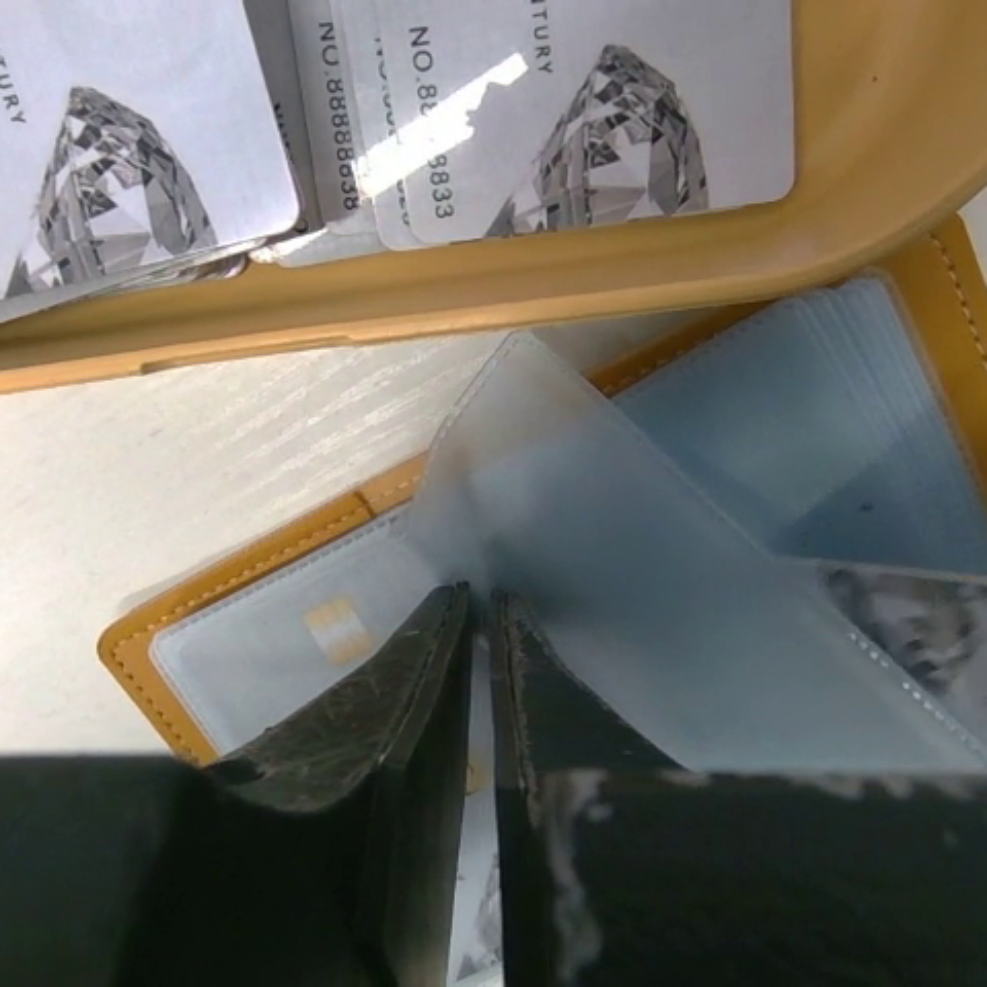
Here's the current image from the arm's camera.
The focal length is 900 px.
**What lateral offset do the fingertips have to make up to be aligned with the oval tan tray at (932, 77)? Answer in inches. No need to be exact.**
2 inches to the right.

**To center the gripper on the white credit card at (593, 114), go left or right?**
Right.

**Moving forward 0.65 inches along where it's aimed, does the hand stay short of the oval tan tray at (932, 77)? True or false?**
True.

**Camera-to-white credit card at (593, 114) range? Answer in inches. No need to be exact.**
5 inches.

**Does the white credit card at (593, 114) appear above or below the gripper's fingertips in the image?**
Above.

